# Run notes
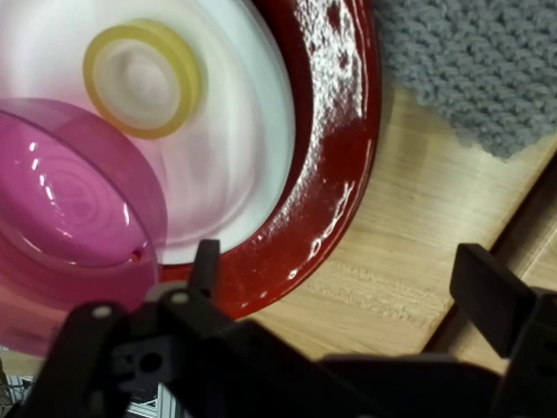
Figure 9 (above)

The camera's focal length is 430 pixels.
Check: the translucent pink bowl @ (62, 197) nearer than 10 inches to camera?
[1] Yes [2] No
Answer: [1]
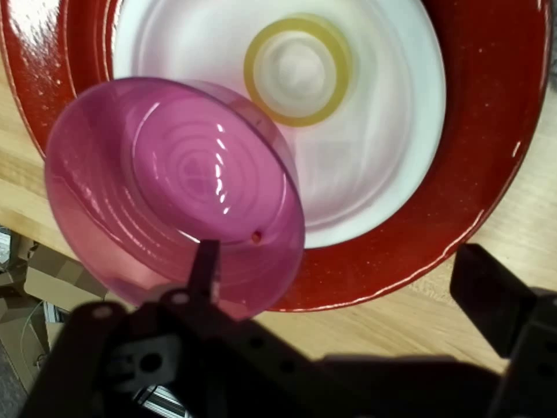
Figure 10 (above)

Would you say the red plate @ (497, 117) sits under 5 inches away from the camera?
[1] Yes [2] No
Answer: [2]
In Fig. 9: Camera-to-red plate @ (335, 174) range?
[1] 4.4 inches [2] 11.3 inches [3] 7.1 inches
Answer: [3]
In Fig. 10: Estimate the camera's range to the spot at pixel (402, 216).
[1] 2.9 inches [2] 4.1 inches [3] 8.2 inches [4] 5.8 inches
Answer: [3]
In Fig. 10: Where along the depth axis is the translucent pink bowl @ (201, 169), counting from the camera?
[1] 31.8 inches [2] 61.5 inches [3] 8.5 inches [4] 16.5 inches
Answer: [3]
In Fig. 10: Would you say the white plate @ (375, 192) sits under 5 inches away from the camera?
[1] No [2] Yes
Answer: [1]
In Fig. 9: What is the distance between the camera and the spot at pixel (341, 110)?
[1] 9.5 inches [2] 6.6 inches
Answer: [2]
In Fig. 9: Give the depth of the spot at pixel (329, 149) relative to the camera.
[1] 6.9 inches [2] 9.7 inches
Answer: [1]
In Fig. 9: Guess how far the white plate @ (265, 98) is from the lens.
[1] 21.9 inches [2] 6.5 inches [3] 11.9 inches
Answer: [2]
